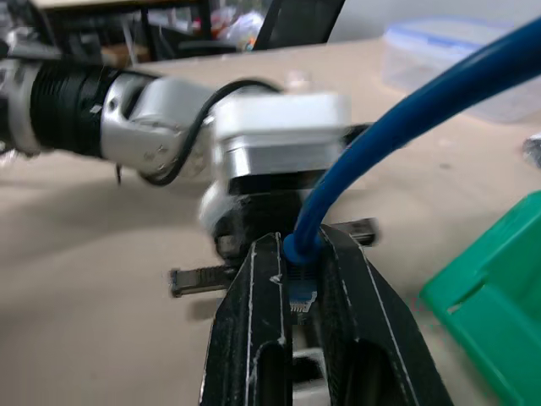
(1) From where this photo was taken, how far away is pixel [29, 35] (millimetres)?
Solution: About 200 mm.
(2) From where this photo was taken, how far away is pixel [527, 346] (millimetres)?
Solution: About 112 mm.
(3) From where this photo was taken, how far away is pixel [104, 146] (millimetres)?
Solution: About 191 mm.
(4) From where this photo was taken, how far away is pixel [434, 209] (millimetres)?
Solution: About 226 mm.
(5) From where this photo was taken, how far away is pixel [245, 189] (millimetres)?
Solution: About 128 mm.
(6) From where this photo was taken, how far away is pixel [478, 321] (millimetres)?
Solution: About 123 mm.
